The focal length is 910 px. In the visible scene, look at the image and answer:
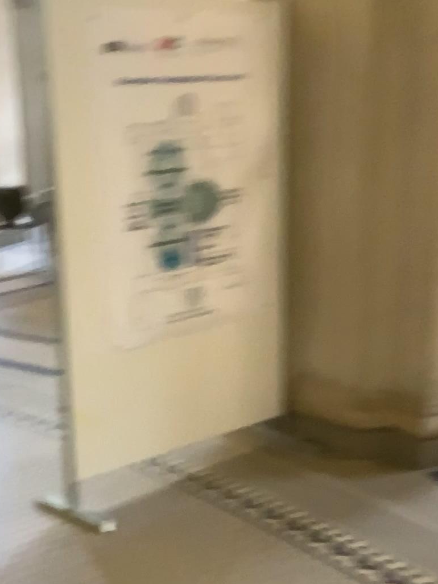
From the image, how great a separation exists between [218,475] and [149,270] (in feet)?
3.16

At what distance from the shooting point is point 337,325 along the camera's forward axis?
415 cm

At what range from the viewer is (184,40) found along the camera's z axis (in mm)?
3597

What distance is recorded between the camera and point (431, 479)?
3.85 metres

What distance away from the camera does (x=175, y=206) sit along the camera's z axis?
3664 mm

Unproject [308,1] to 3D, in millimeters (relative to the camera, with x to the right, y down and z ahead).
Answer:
(376, -1245, 4121)

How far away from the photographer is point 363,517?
11.5 ft

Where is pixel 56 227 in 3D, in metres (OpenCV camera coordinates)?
(-0.61, -0.24, 3.45)

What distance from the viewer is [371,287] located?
4069mm

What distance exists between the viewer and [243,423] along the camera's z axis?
4.14 meters

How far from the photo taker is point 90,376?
344cm

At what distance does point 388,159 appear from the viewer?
3.98 m

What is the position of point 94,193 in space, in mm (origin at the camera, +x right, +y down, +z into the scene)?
(-462, -363, 3411)

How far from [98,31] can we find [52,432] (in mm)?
1995
